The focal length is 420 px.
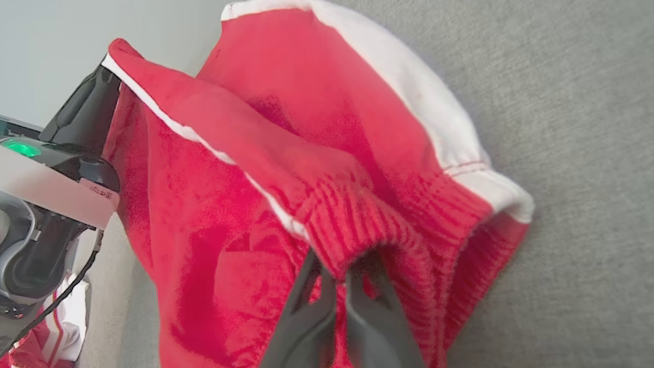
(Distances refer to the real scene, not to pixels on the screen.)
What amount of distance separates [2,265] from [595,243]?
284 mm

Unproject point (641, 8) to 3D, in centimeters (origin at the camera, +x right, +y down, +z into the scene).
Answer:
(9.4, -5.2, 12.4)

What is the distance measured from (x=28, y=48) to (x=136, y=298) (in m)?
0.625

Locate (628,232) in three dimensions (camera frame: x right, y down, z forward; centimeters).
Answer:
(7.7, 1.2, 10.5)

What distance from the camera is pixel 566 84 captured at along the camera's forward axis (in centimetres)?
13.3

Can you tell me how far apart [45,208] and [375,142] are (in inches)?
7.81

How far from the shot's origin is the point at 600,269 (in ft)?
0.350

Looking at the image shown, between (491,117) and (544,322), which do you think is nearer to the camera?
(544,322)

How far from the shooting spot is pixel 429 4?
19.5 cm

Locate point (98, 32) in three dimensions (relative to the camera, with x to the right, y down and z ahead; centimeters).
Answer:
(-37.7, -25.0, 71.5)

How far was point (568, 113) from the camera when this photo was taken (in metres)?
0.129

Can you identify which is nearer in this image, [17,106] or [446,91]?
[446,91]

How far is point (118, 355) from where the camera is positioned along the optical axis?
34.7 cm

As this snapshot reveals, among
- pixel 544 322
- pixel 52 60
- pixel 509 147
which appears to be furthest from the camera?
pixel 52 60

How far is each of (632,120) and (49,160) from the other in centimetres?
28.6

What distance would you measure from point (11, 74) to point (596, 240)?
0.969m

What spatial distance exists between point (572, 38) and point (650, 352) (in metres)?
0.098

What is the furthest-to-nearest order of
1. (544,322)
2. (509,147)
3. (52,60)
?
(52,60), (509,147), (544,322)

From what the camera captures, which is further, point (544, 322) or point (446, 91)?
point (446, 91)

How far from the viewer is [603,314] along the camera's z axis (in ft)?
0.336

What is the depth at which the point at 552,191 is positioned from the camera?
0.405 feet

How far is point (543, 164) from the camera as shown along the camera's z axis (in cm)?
12.9

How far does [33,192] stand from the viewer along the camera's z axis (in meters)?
0.234
